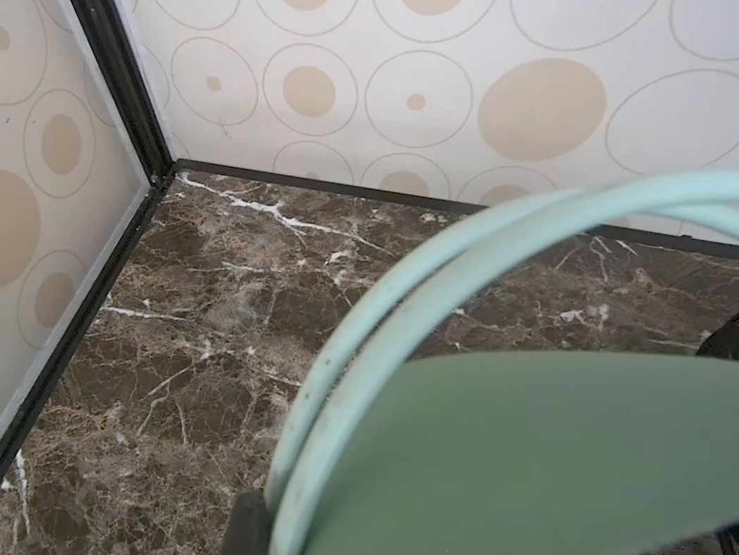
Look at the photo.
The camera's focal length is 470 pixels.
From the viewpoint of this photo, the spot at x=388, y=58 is 45cm away.
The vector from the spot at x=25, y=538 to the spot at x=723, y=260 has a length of 65cm.
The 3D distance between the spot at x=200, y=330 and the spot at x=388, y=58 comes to 30cm.
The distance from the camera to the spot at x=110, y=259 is 52cm.
